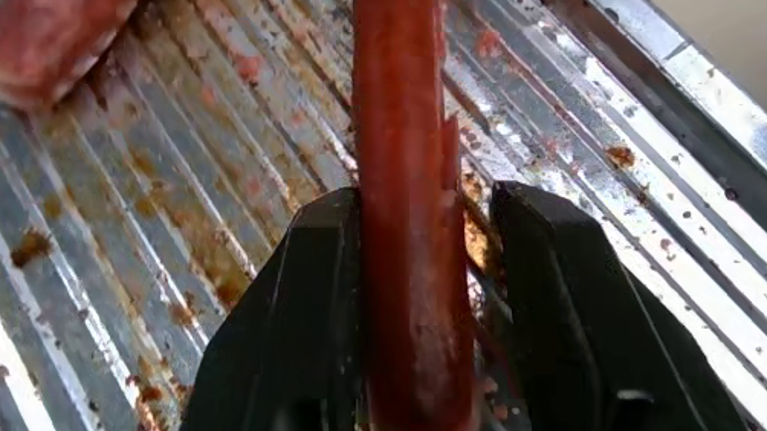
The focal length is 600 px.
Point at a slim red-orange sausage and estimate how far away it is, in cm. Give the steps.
Location: (405, 200)
Endpoints: (361, 200), (459, 194)
Apparent span = √((459 − 361)² + (200 − 194)²) = 98 px
Real span ≈ 1.5 cm
Depth = focal length × real span / apparent span = 600 × 1.5 / 98 = 9.2 cm
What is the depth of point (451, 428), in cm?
8.2
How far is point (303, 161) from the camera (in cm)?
10.9
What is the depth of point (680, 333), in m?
0.064
